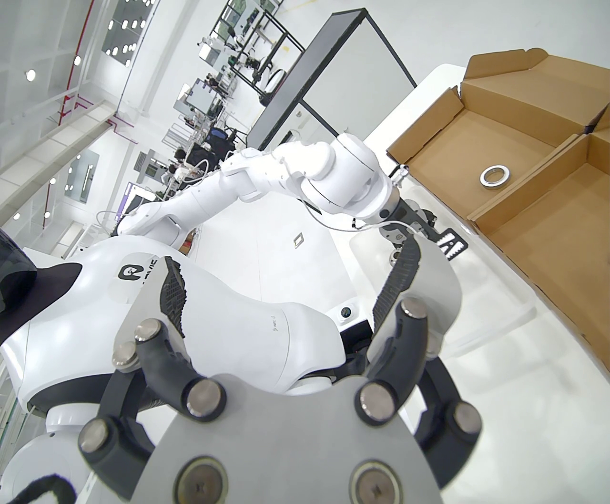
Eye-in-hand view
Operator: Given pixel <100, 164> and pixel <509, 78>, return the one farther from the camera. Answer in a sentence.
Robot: Of pixel <100, 164> and pixel <509, 78>, the camera is farther from pixel <100, 164>.
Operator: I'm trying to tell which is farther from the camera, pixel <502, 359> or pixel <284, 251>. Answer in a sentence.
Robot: For pixel <502, 359> versus pixel <284, 251>, the deeper object is pixel <284, 251>.
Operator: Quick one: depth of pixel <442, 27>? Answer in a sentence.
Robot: Measured from the camera, pixel <442, 27> is 166.6cm away.
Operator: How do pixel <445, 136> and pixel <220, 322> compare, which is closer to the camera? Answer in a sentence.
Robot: When pixel <445, 136> and pixel <220, 322> are compared by distance to the camera, the closer is pixel <220, 322>.
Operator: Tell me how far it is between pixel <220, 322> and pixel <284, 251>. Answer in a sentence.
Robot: A string stretched from pixel <220, 322> to pixel <284, 251> would measure 193.0cm.
